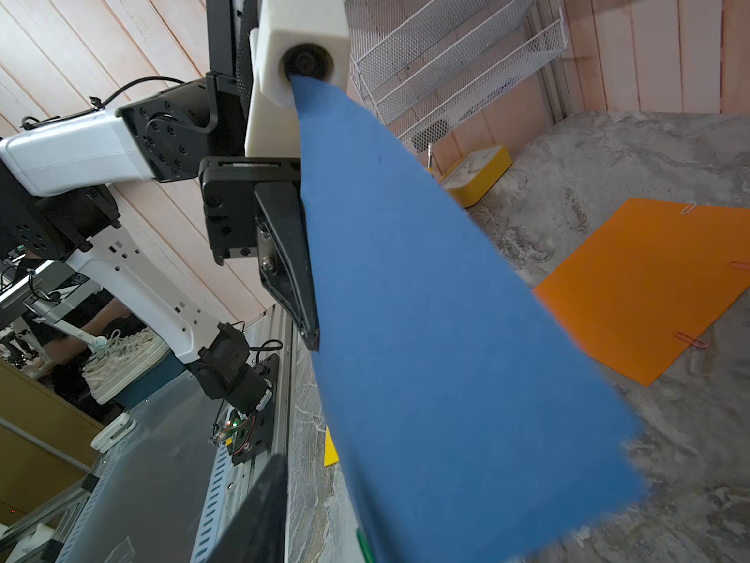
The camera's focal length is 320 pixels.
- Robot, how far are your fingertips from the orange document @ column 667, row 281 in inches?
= 15.4
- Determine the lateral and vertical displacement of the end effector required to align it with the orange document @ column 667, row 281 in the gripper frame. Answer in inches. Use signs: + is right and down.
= (12.3, 2.0)
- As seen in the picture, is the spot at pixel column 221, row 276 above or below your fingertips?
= above
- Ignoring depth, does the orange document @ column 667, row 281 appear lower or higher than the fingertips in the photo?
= higher
